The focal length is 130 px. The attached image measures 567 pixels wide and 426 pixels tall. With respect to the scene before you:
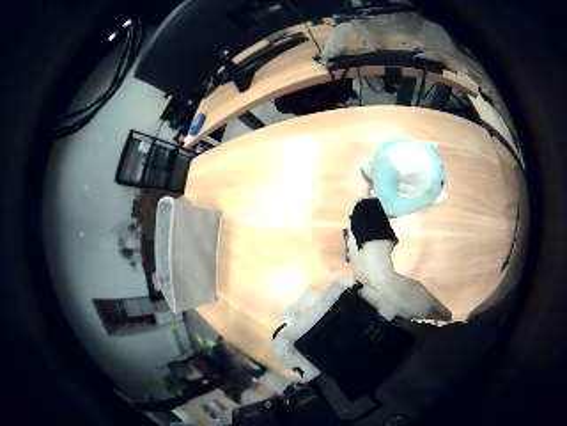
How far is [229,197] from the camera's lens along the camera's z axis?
0.405m

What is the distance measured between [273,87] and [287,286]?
0.498 m

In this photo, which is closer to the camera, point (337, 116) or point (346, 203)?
point (346, 203)

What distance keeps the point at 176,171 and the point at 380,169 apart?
10.169 feet

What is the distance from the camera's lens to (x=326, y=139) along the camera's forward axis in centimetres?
26.6

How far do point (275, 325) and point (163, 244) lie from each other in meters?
0.495

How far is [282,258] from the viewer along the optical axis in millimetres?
286

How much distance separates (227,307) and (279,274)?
258 mm

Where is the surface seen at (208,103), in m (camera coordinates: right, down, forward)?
(-0.386, -0.554, 0.530)

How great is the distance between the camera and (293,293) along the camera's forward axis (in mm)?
262

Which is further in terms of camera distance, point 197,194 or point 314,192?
point 197,194

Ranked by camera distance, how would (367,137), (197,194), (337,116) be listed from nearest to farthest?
1. (367,137)
2. (337,116)
3. (197,194)

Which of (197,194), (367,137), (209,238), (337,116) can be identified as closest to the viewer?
(367,137)

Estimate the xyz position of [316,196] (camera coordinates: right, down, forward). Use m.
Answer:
(0.070, -0.027, 0.266)

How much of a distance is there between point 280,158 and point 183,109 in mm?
2541

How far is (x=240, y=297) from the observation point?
1.106 feet

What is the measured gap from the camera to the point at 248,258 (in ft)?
1.101

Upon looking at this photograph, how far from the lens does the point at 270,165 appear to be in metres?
0.337

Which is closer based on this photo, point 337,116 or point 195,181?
point 337,116

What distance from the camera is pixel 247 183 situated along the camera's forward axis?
1.219ft

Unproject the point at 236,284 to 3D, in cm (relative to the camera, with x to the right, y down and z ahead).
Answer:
(-13.1, 21.9, 34.8)

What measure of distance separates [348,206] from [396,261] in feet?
0.434

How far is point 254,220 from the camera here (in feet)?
1.117
